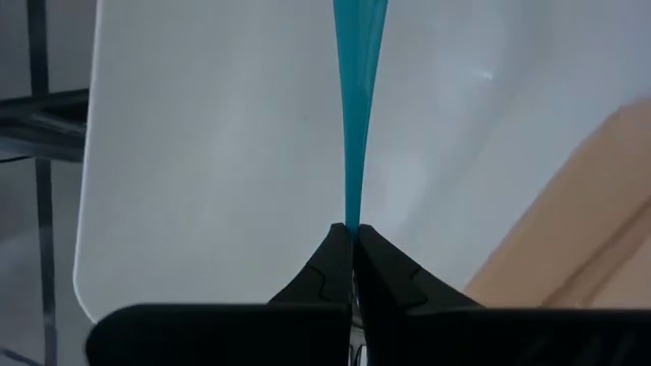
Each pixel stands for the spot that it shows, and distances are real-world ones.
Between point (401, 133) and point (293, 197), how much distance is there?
2.68 inches

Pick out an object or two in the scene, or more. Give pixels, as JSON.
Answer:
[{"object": "blue-handled utensil", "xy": [355, 121]}]

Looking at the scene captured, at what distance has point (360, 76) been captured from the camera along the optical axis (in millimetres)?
92

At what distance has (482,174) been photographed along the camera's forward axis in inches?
6.31

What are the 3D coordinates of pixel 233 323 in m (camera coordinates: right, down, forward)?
(-0.010, 0.014, 0.034)

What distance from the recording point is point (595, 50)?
13.3 cm

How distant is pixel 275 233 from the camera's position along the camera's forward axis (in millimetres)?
196

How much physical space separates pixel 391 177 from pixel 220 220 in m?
0.106

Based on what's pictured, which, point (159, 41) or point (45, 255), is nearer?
point (159, 41)

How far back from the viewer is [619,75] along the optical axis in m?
0.134

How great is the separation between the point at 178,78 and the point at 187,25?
0.027 m

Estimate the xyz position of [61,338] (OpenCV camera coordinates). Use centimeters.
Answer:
(-139.8, 79.9, 171.2)

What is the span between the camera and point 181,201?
20.2cm

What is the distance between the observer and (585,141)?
14.6 centimetres

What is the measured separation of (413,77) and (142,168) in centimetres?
16.2

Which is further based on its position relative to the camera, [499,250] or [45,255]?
[45,255]

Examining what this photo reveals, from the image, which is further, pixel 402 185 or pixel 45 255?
pixel 45 255

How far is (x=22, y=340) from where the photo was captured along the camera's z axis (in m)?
1.762
